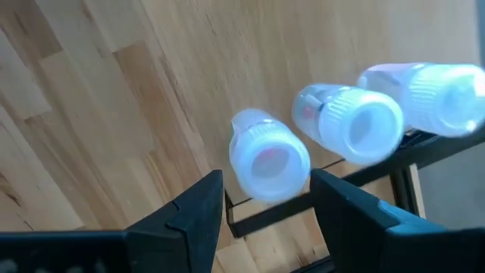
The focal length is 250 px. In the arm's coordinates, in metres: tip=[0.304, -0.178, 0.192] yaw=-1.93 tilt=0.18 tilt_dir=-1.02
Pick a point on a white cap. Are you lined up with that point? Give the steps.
White cap: pixel (268, 152)
Where the gripper would land: (270, 178)
Gap right in the picture ≈ -0.002 m
Gap up in the picture ≈ 0.013 m
Picture right, in the arm's axes = (cos(yaw), sin(yaw)) = (cos(-1.93), sin(-1.93)) = (-0.352, -0.936)
Picture up, in the arm's axes = (-sin(yaw), cos(yaw)) = (0.936, -0.352)
Move = gap right * picture right + gap up * picture up = -0.002 * (-0.352, -0.936) + 0.013 * (0.936, -0.352) = (0.013, -0.003) m
New position = tip + move = (0.304, -0.178) + (0.013, -0.003) = (0.317, -0.181) m
Length of the move = sqrt(0.013^2 + (-0.003)^2) = 0.013 m
Lined up (within 0.02 m)? 0.013 < 0.02, so yes
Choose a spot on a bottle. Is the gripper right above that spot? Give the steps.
Bottle: pixel (349, 117)
Where the gripper would land: (270, 178)
Gap right in the picture ≈ 0.033 m
Gap up in the picture ≈ 0.027 m
Picture right, in the arm's axes = (cos(yaw), sin(yaw)) = (cos(-1.93), sin(-1.93)) = (-0.352, -0.936)
Picture up, in the arm's axes = (-sin(yaw), cos(yaw)) = (0.936, -0.352)
Move = gap right * picture right + gap up * picture up = 0.033 * (-0.352, -0.936) + 0.027 * (0.936, -0.352) = (0.014, -0.040) m
New position = tip + move = (0.304, -0.178) + (0.014, -0.040) = (0.318, -0.218) m
Length of the move = sqrt(0.014^2 + (-0.040)^2) = 0.042 m
Lined up (within 0.02 m)? 0.042 >= 0.02, so no
